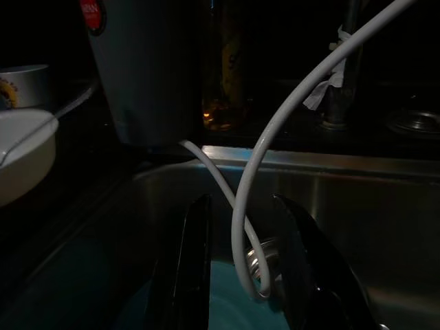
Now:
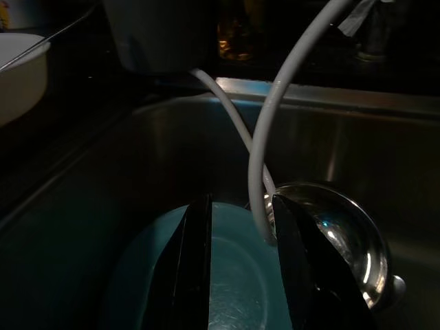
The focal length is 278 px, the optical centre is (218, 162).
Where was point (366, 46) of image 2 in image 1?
[328, 117]
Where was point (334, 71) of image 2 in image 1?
[303, 139]
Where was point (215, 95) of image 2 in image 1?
[201, 162]
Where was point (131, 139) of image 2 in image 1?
[126, 204]
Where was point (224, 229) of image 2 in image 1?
[215, 287]
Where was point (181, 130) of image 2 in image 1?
[172, 193]
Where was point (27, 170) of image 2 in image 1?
[33, 242]
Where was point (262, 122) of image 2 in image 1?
[242, 191]
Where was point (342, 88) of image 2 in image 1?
[311, 152]
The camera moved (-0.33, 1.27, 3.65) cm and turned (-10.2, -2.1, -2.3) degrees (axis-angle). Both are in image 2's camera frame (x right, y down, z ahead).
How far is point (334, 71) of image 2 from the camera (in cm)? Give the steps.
Match in image 1: (303, 139)
Lens distortion: small
Corrected for the turn = (303, 139) rotated by (10.2, 2.1, 2.3) degrees = (319, 91)
Parallax in y = 91 - 71 = 20 px
Pixels from centre = 91 - 162 = -71 px
Depth = (focal length * move down - pixels from centre * move ahead) / parallax = (278 * 1.27 - (-71) * 3.65) / 20 = (353.06 - (-259.15)) / 20 = 612.21 / 20 = 30.6 cm
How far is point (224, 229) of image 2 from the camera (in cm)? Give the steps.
Match in image 1: (215, 287)
Lens distortion: small
Corrected for the turn = (215, 287) rotated by (10.2, 2.1, 2.3) degrees = (221, 231)
Parallax in x = 221 - 224 = -3 px, too small to triangulate
Depth by eye: about 31.9 cm
